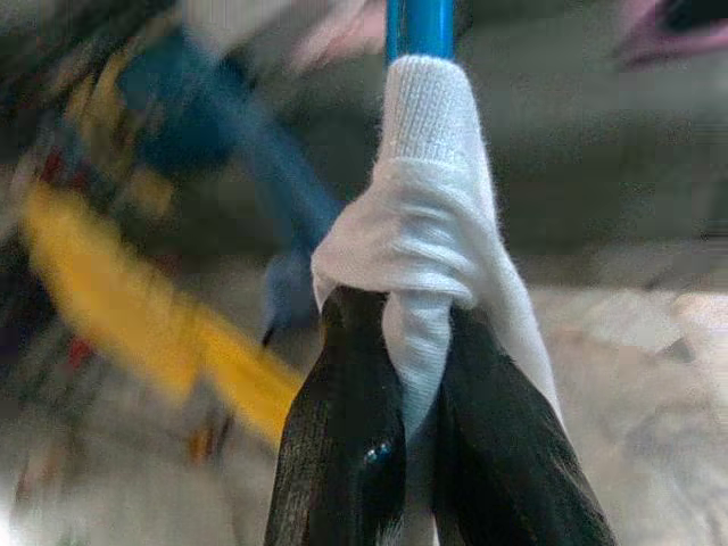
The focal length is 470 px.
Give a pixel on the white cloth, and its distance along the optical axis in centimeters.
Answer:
[427, 229], 6.7 centimeters

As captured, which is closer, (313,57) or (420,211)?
(420,211)

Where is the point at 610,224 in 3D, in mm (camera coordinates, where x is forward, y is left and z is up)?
(940, -495, 98)

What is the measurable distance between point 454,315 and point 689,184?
0.95 metres

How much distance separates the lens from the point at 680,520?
741mm

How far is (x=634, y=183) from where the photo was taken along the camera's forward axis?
33.07 inches

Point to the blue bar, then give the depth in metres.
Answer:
[420, 26], 0.079 metres

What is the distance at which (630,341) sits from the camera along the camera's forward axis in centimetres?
91.4

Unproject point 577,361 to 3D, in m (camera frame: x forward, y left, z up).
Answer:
(0.926, -0.420, -0.177)

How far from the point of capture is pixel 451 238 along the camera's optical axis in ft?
0.23

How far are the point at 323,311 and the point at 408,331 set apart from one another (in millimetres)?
21

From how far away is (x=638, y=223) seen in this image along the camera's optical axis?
0.92m

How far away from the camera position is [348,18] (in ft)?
3.13

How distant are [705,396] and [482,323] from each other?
0.97m

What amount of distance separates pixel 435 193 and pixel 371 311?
0.02 meters

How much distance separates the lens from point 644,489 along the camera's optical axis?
0.78m

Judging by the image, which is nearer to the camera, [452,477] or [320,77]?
[452,477]

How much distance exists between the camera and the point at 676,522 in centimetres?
74.2
